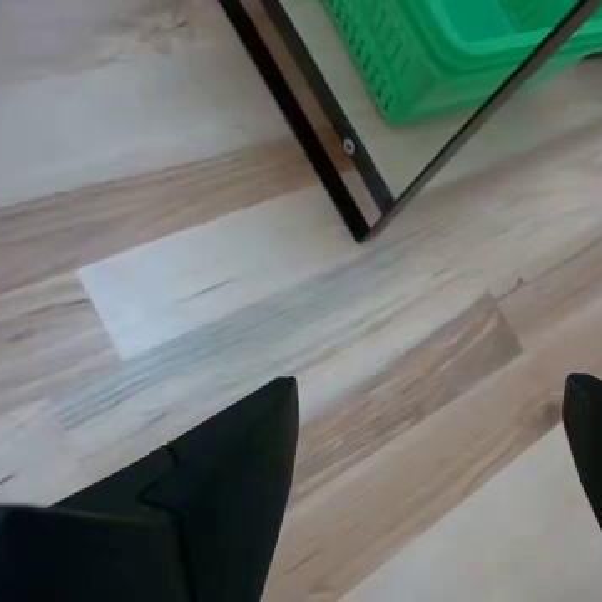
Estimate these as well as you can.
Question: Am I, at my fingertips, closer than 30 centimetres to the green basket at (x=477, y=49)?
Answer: yes

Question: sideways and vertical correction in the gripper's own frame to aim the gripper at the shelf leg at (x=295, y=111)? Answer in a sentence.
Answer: The in-plane displacement from the gripper axis to the shelf leg at (x=295, y=111) amounts to 5.7 centimetres left and 5.5 centimetres up.

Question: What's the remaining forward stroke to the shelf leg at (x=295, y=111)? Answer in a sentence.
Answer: Along the gripper's pointing direction, the shelf leg at (x=295, y=111) lies ahead of the fingertips by 21.2 centimetres.

